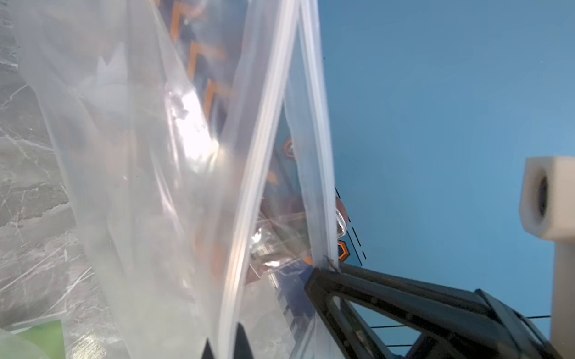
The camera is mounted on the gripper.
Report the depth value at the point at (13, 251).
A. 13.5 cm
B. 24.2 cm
B
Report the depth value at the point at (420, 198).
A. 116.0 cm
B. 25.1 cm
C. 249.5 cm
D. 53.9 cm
D
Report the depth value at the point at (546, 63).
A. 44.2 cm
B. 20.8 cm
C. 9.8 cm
A
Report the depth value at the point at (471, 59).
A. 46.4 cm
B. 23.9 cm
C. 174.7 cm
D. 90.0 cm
A
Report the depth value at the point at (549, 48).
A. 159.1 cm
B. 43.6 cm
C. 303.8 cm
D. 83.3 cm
B
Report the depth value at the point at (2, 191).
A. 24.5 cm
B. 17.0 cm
A
